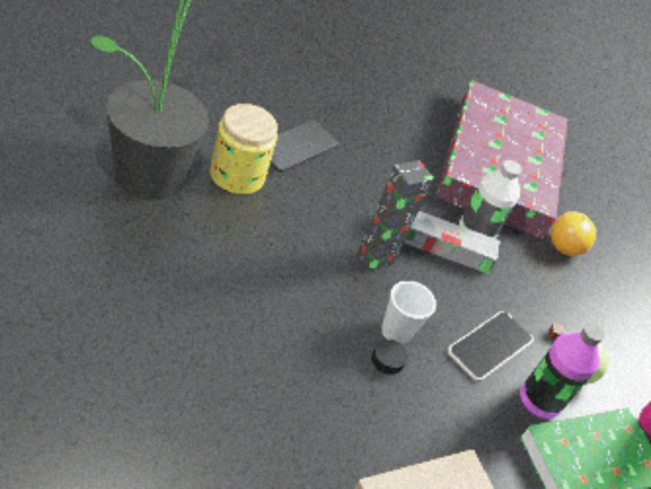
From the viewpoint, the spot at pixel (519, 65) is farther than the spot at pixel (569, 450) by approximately 0.69 m.
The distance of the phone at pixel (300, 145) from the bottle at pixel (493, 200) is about 0.34 m.
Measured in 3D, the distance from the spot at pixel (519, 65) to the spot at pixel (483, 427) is 0.94 m.
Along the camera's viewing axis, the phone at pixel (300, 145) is 1.57 m out.
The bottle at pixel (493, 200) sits 1.47 m from the camera.
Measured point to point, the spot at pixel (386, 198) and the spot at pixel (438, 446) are 0.37 m apart.
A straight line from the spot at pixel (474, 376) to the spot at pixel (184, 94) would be 0.60 m long.
